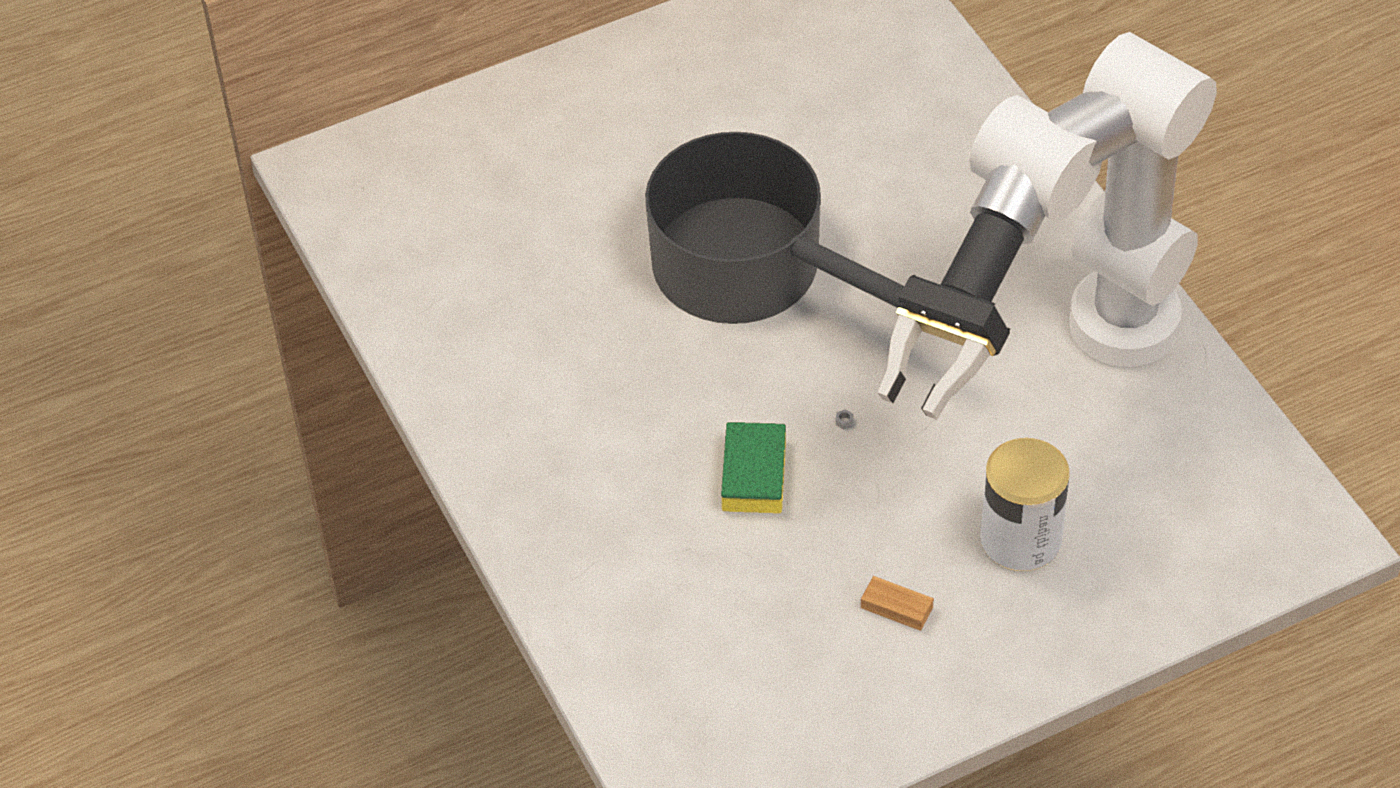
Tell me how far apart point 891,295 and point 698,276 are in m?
0.20

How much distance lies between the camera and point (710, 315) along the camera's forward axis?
2844 mm

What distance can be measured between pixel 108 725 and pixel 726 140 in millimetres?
1187

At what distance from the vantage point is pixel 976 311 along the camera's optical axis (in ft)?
8.22

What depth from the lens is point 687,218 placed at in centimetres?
293.1

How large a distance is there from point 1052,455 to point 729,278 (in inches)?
15.02

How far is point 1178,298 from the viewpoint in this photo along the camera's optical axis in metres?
2.81

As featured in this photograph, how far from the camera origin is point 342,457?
3429 millimetres

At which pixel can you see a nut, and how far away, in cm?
(844,415), 276.9 cm

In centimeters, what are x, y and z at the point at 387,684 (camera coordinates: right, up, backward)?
(-38.1, -35.4, -356.8)

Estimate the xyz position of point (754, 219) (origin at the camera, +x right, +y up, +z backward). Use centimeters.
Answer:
(5.4, 17.4, -292.7)

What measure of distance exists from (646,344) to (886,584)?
37.1 centimetres

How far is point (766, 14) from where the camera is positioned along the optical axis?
3.12 meters

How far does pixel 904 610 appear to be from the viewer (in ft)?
8.57

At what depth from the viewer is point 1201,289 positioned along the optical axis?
12.875 feet

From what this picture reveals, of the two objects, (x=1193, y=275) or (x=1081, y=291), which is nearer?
(x=1081, y=291)

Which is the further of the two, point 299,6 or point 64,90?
point 64,90

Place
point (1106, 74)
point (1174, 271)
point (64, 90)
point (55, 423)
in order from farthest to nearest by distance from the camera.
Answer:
point (64, 90) > point (55, 423) > point (1174, 271) > point (1106, 74)

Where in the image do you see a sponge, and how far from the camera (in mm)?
(753, 467), 2704 mm
